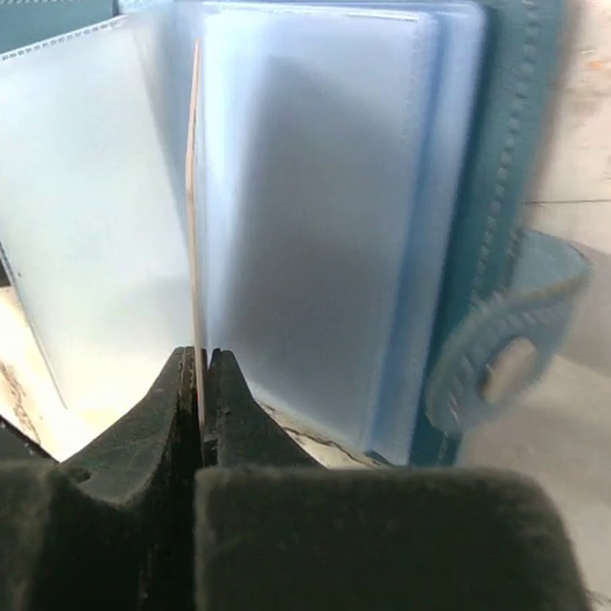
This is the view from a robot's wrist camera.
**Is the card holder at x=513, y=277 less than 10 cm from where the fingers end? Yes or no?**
yes

